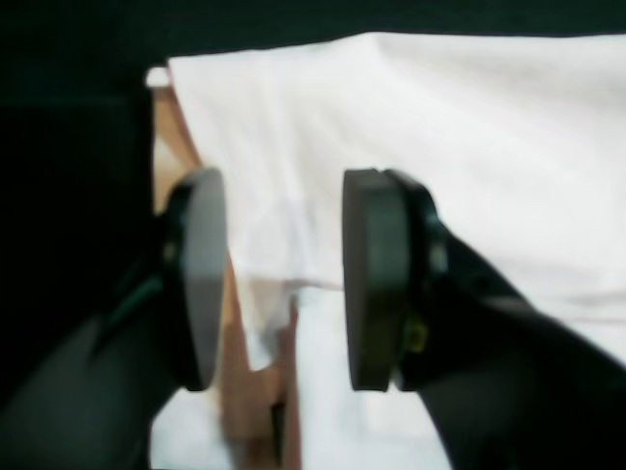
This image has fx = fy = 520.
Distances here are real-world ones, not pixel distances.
Straight-line distance, the point at column 233, row 340 to the point at column 318, row 79: 0.087 meters.
The point at column 274, row 365 is at a depth of 0.174 meters.
The camera is separated from the point at column 328, row 60 by 0.153 meters.
From the viewpoint of this photo, the point at column 387, row 31 is 0.157 meters away.
The distance separating the point at column 328, row 60 and the point at column 137, row 8 is roughly 0.064 meters.
Straight-line distance, the point at column 387, row 31 to the point at column 274, row 365: 0.112 meters.
The distance from the camera to the point at column 137, row 8 comes out to 0.161 meters.
In this image, the depth of the point at column 233, row 340 is roughly 0.173 meters.
